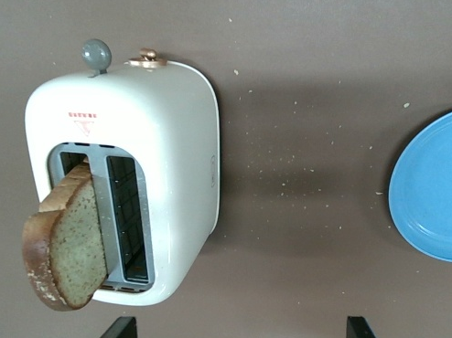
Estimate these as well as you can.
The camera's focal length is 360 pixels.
**Question:** What's the range from the camera to the toaster? Measure in centimeters.
**Answer:** 27.4

**Question:** What is the maximum extent of the tan bread slice? Measure in centimeters.
**Answer:** 9.8

**Question:** Compute the depth of the tan bread slice in camera coordinates. Measure in centimeters.
**Answer:** 27.0

